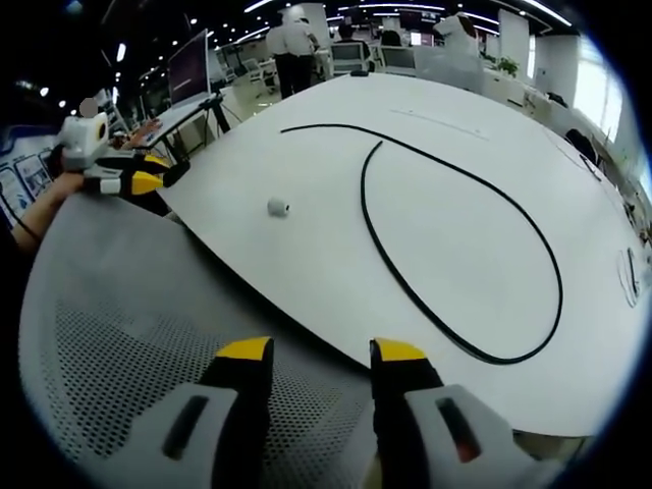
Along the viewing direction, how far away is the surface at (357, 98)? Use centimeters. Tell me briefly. The depth at the surface at (357, 98) is 59.1 cm.
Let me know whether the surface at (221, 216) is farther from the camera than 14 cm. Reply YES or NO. YES.
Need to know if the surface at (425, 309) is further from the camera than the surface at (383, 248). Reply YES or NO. NO.
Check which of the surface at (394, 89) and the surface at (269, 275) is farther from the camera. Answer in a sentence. Checking the surface at (394, 89) against the surface at (269, 275), the farther from the camera turns out to be the surface at (394, 89).
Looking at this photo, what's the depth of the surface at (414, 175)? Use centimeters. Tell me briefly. The surface at (414, 175) sits 32.2 cm from the camera.
